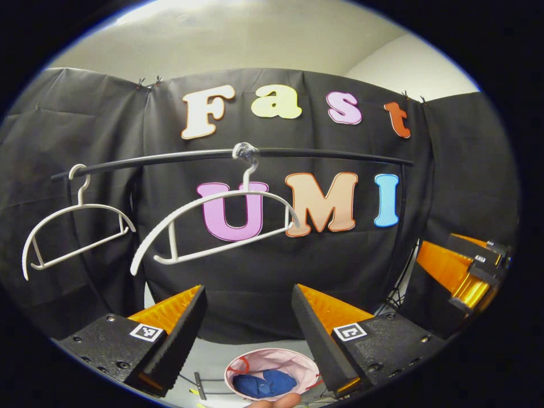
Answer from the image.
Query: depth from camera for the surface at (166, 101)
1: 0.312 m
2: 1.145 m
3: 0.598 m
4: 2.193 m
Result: 3
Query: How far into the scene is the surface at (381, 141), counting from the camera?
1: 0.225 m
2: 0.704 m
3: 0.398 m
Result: 2
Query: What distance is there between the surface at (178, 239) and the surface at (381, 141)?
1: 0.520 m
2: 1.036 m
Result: 2
